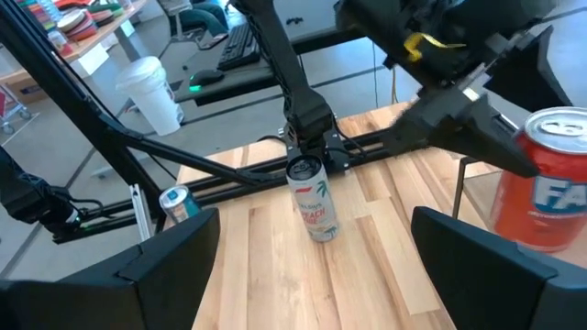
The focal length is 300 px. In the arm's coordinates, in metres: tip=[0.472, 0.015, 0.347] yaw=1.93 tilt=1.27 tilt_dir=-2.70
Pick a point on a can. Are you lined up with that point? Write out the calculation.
Can: pixel (538, 209)
Spot straight below the gripper: below the picture
Gap right in the picture ≈ 0.159 m
Gap up in the picture ≈ 0.090 m
Picture right, in the arm's axes = (cos(yaw), sin(yaw)) = (cos(1.93), sin(1.93)) = (-0.352, 0.936)
Picture up, in the arm's axes = (-sin(yaw), cos(yaw)) = (-0.936, -0.352)
Move = gap right × picture right + gap up × picture up = 0.159 × (-0.352, 0.936) + 0.090 × (-0.936, -0.352) = (-0.140, 0.117) m
Target = tip + move = (0.472, 0.015) + (-0.140, 0.117) = (0.332, 0.132) m
Distance to move = √((-0.140)² + 0.117²) = 0.182 m
Lined up (within 0.02 m)? 0.182 ≥ 0.02, so no
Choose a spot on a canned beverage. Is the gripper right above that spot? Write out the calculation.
Canned beverage: pixel (304, 170)
Spot straight below the gripper: below the picture
Gap right in the picture ≈ -0.040 m
Gap up in the picture ≈ 0.258 m
Picture right, in the arm's axes = (cos(yaw), sin(yaw)) = (cos(1.93), sin(1.93)) = (-0.352, 0.936)
Picture up, in the arm's axes = (-sin(yaw), cos(yaw)) = (-0.936, -0.352)
Move = gap right × picture right + gap up × picture up = -0.040 × (-0.352, 0.936) + 0.258 × (-0.936, -0.352) = (-0.227, -0.128) m
Target = tip + move = (0.472, 0.015) + (-0.227, -0.128) = (0.245, -0.113) m
Distance to move = √((-0.227)² + (-0.128)²) = 0.261 m
Lined up (within 0.02 m)? 0.261 ≥ 0.02, so no
